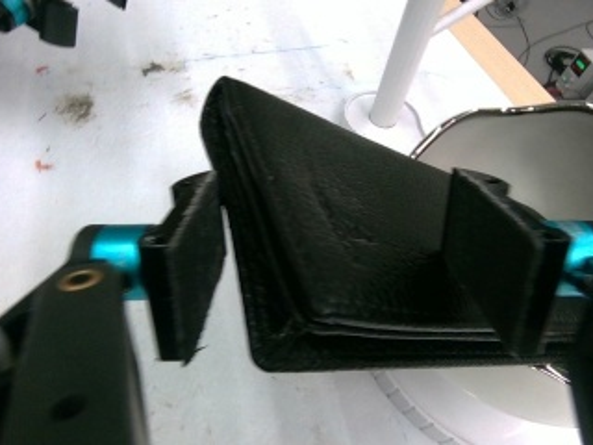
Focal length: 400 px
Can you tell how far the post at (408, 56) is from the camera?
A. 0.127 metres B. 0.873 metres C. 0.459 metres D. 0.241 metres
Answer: D. 0.241 metres
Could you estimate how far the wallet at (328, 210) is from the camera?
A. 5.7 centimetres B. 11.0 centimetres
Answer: B. 11.0 centimetres
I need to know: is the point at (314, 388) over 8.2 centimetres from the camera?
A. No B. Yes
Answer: B. Yes
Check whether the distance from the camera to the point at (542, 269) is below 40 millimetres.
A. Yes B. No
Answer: B. No
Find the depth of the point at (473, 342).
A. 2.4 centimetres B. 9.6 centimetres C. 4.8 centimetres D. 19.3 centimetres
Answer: B. 9.6 centimetres
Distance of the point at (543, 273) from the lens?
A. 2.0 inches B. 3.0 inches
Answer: B. 3.0 inches
